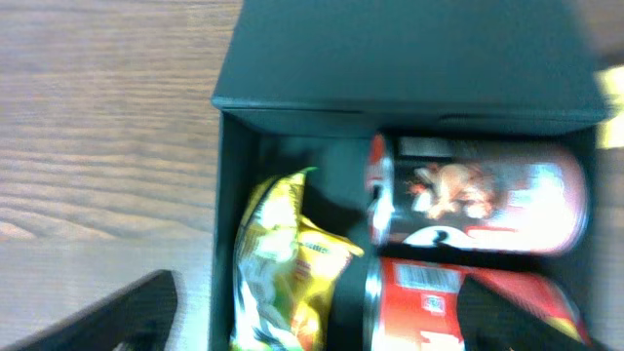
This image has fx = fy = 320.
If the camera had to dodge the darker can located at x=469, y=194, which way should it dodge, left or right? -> left
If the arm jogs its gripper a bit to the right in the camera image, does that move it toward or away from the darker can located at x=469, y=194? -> toward
